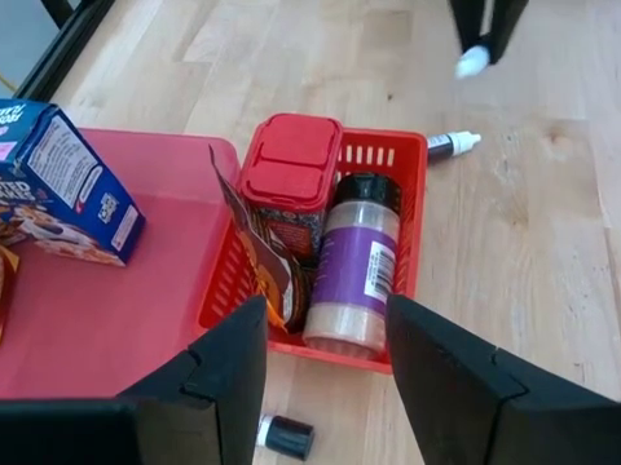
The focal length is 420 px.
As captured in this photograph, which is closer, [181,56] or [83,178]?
[83,178]

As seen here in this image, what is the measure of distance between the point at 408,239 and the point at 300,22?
0.29 meters

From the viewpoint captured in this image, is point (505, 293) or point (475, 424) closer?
point (475, 424)

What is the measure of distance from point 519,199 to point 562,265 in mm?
55

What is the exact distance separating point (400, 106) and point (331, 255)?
17.7 cm

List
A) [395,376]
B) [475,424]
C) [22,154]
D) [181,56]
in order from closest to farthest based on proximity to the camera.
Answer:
[475,424]
[395,376]
[22,154]
[181,56]

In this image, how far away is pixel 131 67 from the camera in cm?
42.0

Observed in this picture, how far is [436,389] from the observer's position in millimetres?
78

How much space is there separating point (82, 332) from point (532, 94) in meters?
0.40

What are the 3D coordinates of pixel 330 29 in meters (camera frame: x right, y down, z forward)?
(0.019, -0.203, 0.420)

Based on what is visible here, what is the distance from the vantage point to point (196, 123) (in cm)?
37.4

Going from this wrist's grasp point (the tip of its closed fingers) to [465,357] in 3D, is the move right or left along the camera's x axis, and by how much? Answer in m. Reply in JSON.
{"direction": "right", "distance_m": 0.023}

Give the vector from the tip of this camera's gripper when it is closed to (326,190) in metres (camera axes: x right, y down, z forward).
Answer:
(0.005, -0.043, 0.117)

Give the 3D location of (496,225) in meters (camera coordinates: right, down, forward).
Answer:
(0.129, -0.005, 0.301)

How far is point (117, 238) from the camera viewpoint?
285 mm

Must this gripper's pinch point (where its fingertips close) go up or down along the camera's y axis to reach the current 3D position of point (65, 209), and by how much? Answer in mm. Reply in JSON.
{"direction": "up", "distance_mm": 34}

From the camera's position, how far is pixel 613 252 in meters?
0.28

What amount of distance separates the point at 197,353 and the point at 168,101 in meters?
0.37

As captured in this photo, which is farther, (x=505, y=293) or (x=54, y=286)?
(x=54, y=286)

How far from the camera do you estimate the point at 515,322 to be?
0.876 ft

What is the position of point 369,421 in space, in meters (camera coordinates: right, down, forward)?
(0.034, 0.110, 0.245)

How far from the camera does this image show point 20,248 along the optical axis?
317 millimetres

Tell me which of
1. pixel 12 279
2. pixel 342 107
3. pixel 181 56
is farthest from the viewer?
pixel 181 56

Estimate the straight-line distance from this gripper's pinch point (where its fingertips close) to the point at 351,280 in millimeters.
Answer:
128

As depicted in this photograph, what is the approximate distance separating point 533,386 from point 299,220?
177 mm

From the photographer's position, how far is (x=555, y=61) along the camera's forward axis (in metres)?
0.37

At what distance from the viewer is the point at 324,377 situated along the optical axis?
0.848ft
